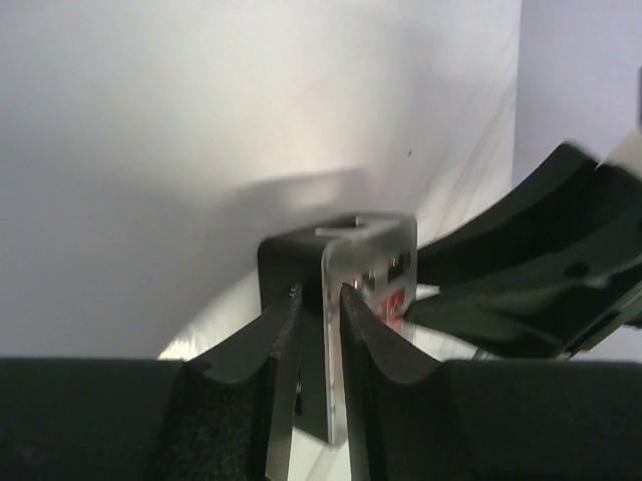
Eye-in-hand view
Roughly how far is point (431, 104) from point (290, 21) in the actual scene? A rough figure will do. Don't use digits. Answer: eighteen centimetres
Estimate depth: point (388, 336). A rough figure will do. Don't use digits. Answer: ten centimetres
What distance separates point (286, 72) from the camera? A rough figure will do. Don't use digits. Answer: seventeen centimetres
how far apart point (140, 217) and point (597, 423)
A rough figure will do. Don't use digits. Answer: twelve centimetres
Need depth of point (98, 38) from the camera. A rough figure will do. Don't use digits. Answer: ten centimetres
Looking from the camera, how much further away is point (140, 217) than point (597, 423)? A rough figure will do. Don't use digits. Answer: nine centimetres
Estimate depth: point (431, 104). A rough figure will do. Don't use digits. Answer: thirty-one centimetres
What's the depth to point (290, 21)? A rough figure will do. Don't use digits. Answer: sixteen centimetres
